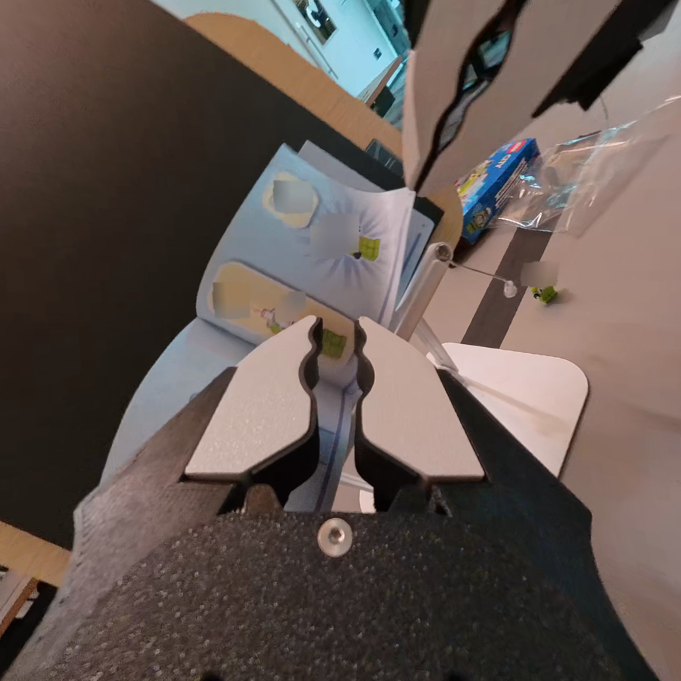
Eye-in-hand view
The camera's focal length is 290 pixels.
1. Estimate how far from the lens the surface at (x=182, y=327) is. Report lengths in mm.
about 160mm
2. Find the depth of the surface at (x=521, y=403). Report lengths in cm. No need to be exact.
about 26cm
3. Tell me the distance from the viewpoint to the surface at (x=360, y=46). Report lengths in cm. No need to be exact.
about 462cm
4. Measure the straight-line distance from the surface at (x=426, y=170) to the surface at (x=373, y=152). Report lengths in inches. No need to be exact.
about 3in
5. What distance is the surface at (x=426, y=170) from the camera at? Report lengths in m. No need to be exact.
about 0.15m
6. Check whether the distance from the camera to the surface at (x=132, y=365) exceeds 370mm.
no
